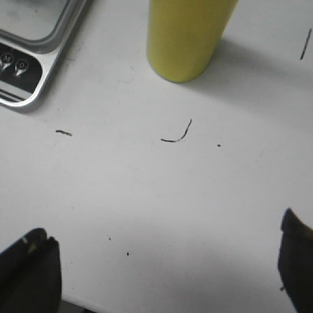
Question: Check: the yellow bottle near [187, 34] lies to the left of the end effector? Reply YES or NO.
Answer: NO

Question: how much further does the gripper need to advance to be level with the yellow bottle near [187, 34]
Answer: 164 mm

